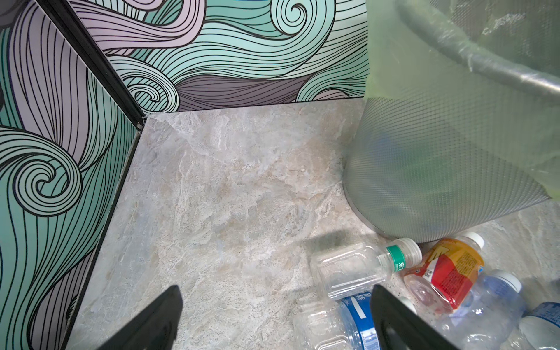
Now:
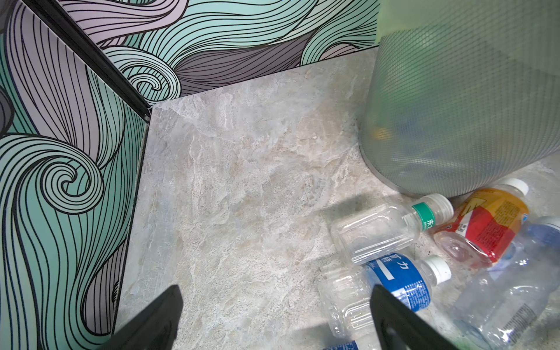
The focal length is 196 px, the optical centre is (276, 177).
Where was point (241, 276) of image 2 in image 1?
[216, 302]
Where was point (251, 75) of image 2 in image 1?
[249, 103]
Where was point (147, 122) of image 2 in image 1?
[139, 130]
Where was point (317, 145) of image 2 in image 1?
[304, 178]
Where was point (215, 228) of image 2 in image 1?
[195, 248]
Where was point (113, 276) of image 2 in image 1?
[72, 289]
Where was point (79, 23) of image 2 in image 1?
[89, 29]
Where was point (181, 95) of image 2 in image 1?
[178, 110]
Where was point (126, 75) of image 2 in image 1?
[126, 83]
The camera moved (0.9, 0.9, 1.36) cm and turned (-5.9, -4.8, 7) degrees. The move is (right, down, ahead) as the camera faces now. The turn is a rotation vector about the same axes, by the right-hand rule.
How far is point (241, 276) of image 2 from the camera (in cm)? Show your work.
Same point in image 1: (216, 302)
Lens distortion: small, but non-square pixels can throw off triangulation
Depth ~ 31.1 cm
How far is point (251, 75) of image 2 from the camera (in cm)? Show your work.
Same point in image 1: (249, 103)
Lens distortion: small, but non-square pixels can throw off triangulation
Depth ~ 51.1 cm
